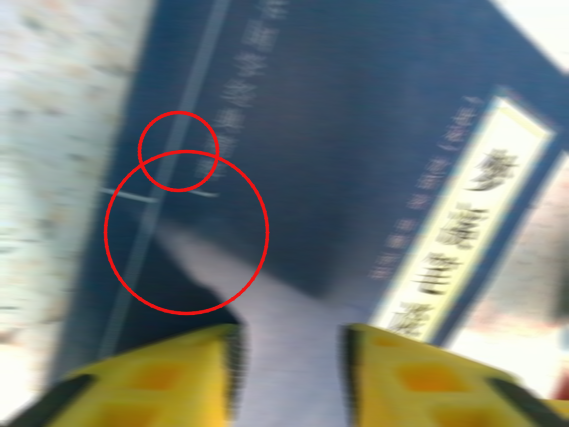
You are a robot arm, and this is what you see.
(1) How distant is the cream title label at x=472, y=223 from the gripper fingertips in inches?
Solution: 3.1 inches
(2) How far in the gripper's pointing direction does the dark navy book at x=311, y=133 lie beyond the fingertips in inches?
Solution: 0.6 inches
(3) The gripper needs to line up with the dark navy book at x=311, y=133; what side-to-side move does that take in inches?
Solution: Right 0.2 inches
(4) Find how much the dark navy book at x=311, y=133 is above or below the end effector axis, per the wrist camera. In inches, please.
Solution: Up 2.1 inches
